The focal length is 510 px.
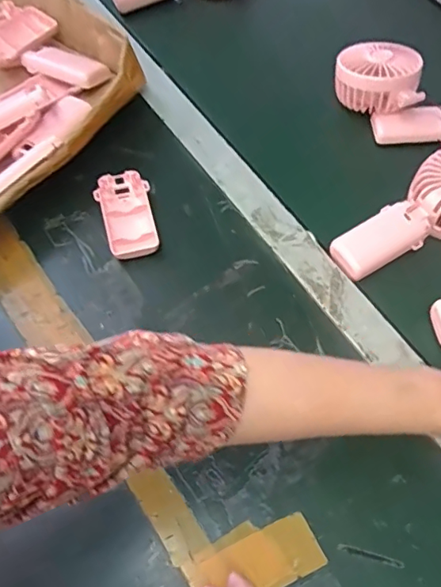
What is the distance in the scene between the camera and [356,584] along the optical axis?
0.34 meters

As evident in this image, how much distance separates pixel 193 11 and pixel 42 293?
0.47 m

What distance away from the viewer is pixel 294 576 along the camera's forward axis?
0.35 meters

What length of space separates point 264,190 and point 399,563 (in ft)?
1.25

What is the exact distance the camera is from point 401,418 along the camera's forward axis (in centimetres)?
30.6

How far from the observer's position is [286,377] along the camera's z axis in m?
0.30

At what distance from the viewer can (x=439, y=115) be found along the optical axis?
1.942ft

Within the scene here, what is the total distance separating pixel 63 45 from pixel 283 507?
1.919 feet

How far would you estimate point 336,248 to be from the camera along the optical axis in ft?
1.63

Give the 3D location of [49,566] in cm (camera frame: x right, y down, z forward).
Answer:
(-18.5, 30.1, 52.3)

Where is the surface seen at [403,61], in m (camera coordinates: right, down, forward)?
(0.197, -0.235, 0.590)

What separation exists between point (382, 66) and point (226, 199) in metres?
0.22

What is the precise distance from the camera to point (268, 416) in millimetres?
291

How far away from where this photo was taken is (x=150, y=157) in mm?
587

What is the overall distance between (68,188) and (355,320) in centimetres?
33.0

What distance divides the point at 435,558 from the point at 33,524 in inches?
16.04

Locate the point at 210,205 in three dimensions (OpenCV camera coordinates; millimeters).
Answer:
(-8, -80, 544)

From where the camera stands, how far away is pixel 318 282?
1.609 feet
